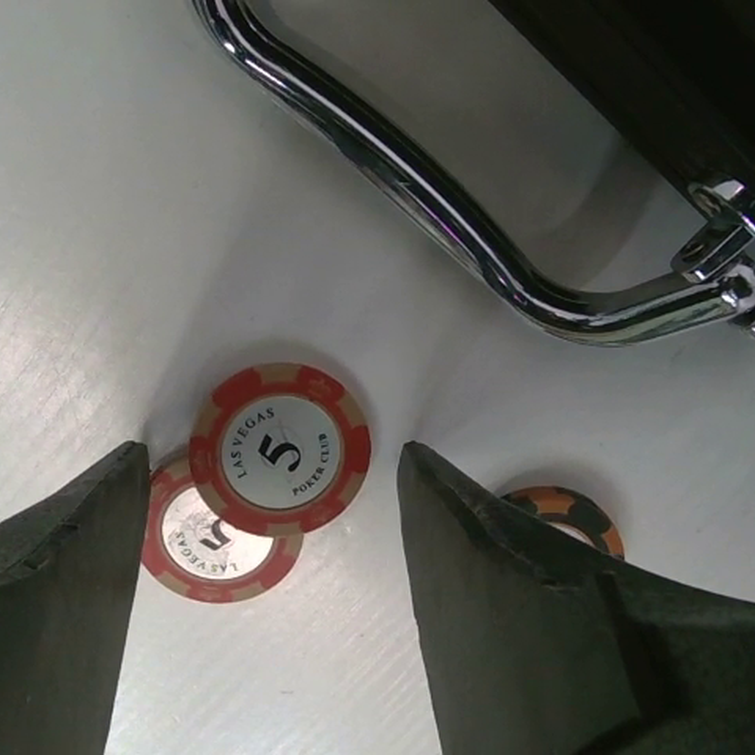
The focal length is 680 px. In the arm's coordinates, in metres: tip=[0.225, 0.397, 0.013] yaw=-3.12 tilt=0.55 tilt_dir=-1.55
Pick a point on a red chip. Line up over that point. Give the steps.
Red chip: at (282, 441)
Spot straight below the gripper: (273, 447)
Error right in the picture ~ 0.001 m
Error up in the picture ~ 0.001 m
Picture right, in the arm's axes = (cos(yaw), sin(yaw)) = (cos(-3.12), sin(-3.12)) = (-1.000, -0.022)
Picture up, in the arm's axes = (-sin(yaw), cos(yaw)) = (0.022, -1.000)
Move = error right * picture right + error up * picture up = 0.001 * (-1.000, -0.022) + 0.001 * (0.022, -1.000) = (-0.001, -0.001) m
Goal = tip + move = (0.225, 0.397) + (-0.001, -0.001) = (0.224, 0.396) m
Distance to move = sqrt((-0.001)**2 + (-0.001)**2) = 0.001 m
Lined up already (within 0.02 m)? 0.001 < 0.02, so yes
